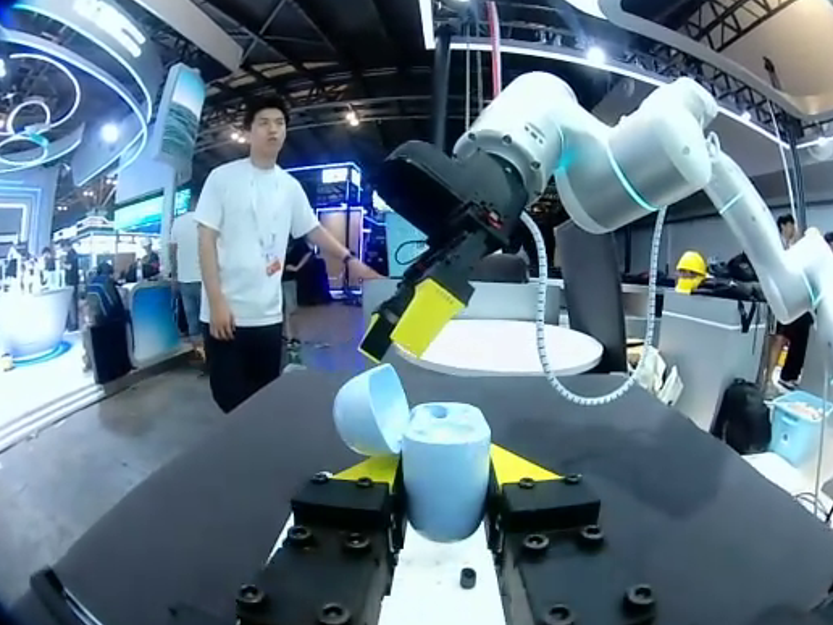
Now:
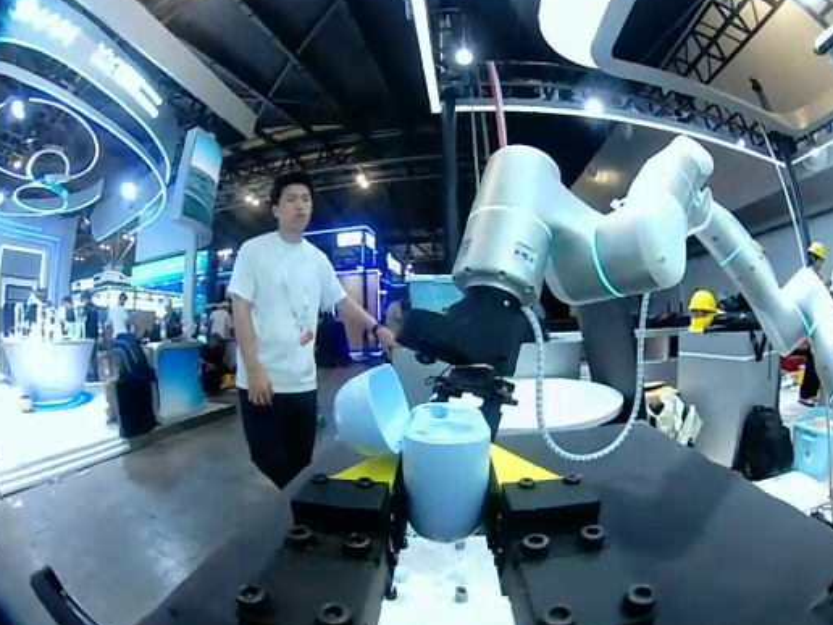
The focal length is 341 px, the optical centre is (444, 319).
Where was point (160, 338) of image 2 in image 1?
[136, 278]
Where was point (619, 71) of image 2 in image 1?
[626, 24]
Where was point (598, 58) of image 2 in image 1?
[605, 8]
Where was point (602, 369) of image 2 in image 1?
[583, 317]
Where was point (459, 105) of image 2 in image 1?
[454, 43]
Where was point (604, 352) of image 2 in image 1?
[587, 300]
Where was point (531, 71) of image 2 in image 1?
[534, 16]
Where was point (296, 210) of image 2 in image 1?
[268, 134]
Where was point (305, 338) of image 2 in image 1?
[272, 268]
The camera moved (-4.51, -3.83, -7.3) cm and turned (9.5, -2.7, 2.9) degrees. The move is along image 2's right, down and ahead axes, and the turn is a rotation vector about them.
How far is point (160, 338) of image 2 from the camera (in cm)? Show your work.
Same point in image 1: (136, 278)
Lens distortion: too large to triangulate
Estimated depth ~ 223.2 cm
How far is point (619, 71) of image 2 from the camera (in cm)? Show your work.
Same point in image 1: (626, 24)
Lens distortion: too large to triangulate
Estimated depth ~ 193.4 cm
